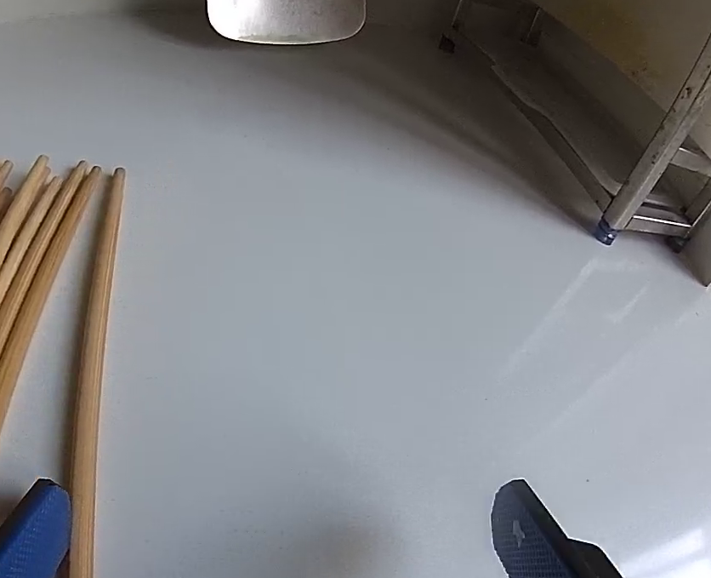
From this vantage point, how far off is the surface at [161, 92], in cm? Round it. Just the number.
24
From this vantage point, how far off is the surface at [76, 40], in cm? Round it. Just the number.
26
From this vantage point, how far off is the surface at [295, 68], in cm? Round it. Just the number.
28
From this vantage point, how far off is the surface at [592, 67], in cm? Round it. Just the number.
33
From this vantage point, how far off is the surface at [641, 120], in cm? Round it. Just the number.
29
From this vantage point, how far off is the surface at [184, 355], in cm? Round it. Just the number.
14
